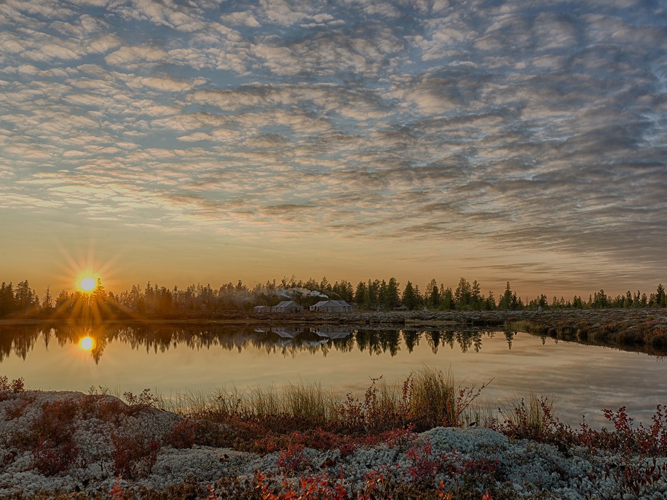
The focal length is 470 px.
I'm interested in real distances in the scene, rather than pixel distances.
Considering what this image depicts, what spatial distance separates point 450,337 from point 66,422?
2073 inches

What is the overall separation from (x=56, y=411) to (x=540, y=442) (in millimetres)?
12793

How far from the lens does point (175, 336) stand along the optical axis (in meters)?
70.0

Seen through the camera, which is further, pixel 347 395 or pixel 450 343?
pixel 450 343

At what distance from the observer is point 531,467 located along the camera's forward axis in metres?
9.75

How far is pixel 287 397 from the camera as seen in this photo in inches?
778

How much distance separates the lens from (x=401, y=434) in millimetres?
11099

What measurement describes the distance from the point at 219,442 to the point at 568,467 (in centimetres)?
868

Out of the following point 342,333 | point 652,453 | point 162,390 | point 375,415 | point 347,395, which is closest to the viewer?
point 652,453

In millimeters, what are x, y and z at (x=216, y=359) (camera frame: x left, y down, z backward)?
(10268, 9651, -41735)

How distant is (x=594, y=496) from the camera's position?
822 cm

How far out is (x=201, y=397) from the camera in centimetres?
2088

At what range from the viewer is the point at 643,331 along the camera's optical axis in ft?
167

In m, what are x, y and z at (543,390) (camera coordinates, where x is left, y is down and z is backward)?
(-10.38, 6.99, -23.05)

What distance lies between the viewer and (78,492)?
8932 millimetres

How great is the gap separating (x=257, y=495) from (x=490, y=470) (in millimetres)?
4595

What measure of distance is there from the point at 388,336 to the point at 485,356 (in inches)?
985

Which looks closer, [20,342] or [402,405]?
[402,405]

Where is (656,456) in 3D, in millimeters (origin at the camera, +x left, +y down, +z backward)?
(-7280, 4668, -10462)

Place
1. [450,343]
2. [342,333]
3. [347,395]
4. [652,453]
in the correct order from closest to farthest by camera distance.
[652,453], [347,395], [450,343], [342,333]

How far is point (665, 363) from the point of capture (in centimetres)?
3358

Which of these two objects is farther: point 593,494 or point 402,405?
point 402,405

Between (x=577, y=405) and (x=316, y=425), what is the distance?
11.5 m
